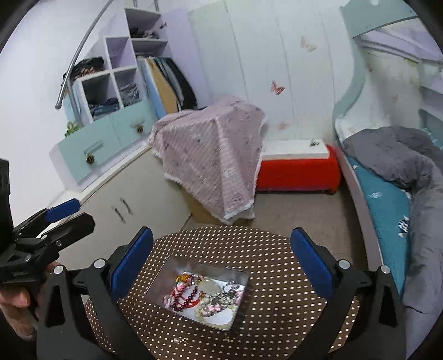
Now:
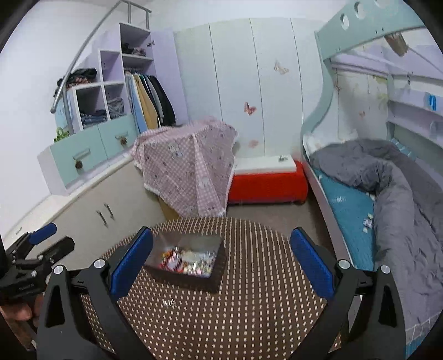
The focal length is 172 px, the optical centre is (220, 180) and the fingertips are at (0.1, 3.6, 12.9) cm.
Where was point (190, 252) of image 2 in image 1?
[207, 280]
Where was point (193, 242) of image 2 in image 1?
[211, 268]
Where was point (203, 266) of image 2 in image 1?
[224, 300]
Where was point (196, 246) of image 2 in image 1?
[215, 273]
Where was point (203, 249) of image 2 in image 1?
[224, 275]
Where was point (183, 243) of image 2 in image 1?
[199, 269]
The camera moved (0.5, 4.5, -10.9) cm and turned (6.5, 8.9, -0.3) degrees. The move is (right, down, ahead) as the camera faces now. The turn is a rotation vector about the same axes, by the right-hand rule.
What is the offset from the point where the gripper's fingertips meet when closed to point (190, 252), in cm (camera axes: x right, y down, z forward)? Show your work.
Match in image 1: (207, 280)
Lens distortion: too large to triangulate
Estimated depth: about 35.0 cm
Right of the camera: about -6.7 cm
Down from the camera: about 15.8 cm
Offset = (right, down, depth) - fingertips = (-6.7, 15.8, 35.0) - (0.1, 3.6, 12.9) = (-6.8, 12.2, 22.1) cm
Between the fingers? no
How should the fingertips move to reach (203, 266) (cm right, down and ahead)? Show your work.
Match in image 1: (224, 300)
Lens distortion: too large to triangulate
Estimated depth: about 31.7 cm
Right of the camera: about -3.4 cm
Down from the camera: about 17.4 cm
Offset = (right, down, depth) - fingertips = (-3.4, 17.4, 31.7) - (0.1, 3.6, 12.9) = (-3.5, 13.8, 18.8) cm
Between the fingers? no
